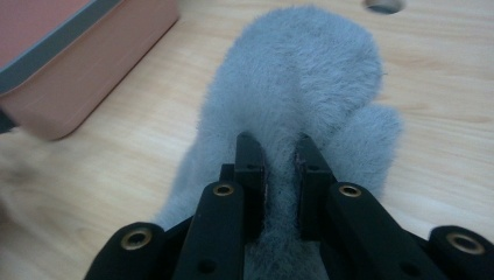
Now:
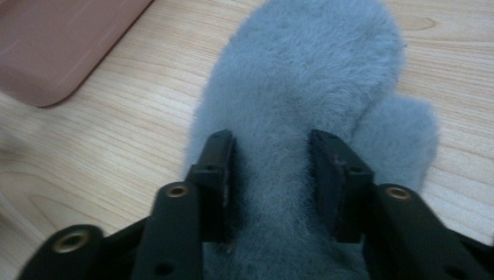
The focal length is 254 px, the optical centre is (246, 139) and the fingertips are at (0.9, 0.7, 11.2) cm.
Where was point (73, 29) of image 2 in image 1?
[80, 85]
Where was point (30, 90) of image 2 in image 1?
[44, 128]
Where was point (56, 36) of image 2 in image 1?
[68, 91]
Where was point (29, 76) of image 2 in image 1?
[45, 119]
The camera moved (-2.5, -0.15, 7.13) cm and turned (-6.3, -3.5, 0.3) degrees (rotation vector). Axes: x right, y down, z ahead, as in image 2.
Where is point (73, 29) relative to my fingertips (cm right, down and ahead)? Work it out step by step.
Match in image 1: (80, 85)
Lens distortion: small
With the camera's turn undone = (80, 85) rotated by (6.3, 3.5, -0.3) degrees = (97, 58)
Parallax in y = 58 − 29 = 29 px
Pixels from centre = 58 − 139 = -81 px
Depth = (focal length × move down − pixels from centre × move ahead) ÷ parallax = (254 × (-0.15) − (-81) × 7.13) ÷ 29 = (-38.1 − (-577.53)) ÷ 29 = 539.43 ÷ 29 = 18.6 cm
Right of the camera = (x − centre x) × depth ÷ focal length = (73 − 246) × 18.6 ÷ 254 = -12.7 cm
Down from the camera = (y − centre y) × depth ÷ focal length = (29 − 139) × 18.6 ÷ 254 = -8.1 cm
Offset = (right, down, depth) − fingertips = (-12.7, -8.1, 18.6) − (0.9, 0.7, 11.2) = (-13.6, -8.8, 7.4) cm
Would the fingertips close on that exact spot? no
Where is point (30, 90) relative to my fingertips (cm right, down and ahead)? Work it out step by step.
Match in image 1: (44, 128)
Lens distortion: small
With the camera's turn undone = (44, 128) rotated by (6.3, 3.5, -0.3) degrees = (66, 102)
Parallax in x = 66 − 30 = 36 px
Pixels from centre = 66 − 246 = -180 px
Depth = (focal length × move right − pixels from centre × move ahead) ÷ parallax = (254 × (-2.5) − (-180) × 7.13) ÷ 36 = (-635 − (-1283.4)) ÷ 36 = 648.4 ÷ 36 = 18.0 cm
Right of the camera ≈ -15.5 cm
Down from the camera ≈ -3.5 cm
Offset = (right, down, depth) − fingertips = (-15.5, -3.5, 18.0) − (0.9, 0.7, 11.2) = (-16.4, -4.2, 6.8) cm
Would the fingertips close on that exact spot? no
